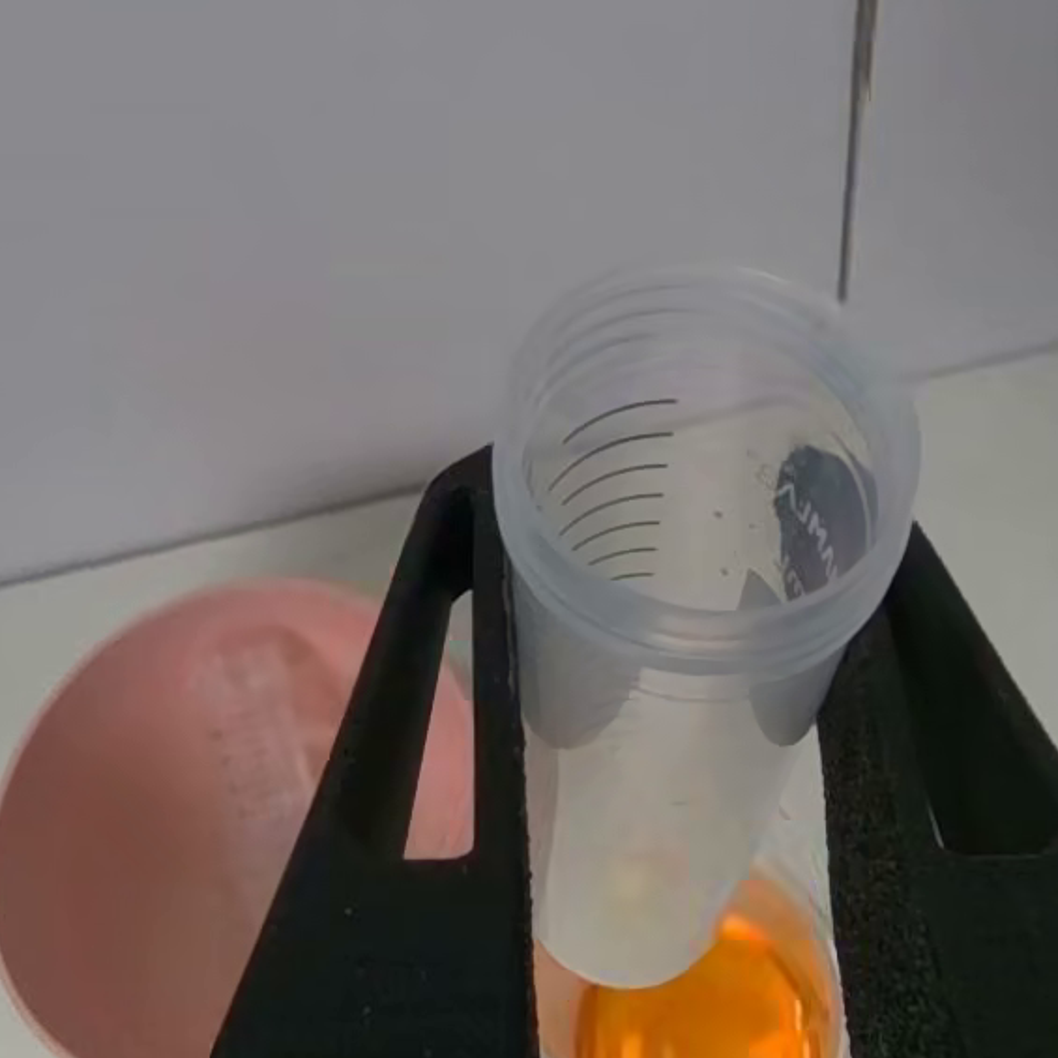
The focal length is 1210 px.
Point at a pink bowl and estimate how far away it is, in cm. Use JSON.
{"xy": [173, 753], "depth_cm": 40.4}
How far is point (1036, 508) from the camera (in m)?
0.429
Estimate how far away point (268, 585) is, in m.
0.382
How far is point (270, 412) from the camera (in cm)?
41.3
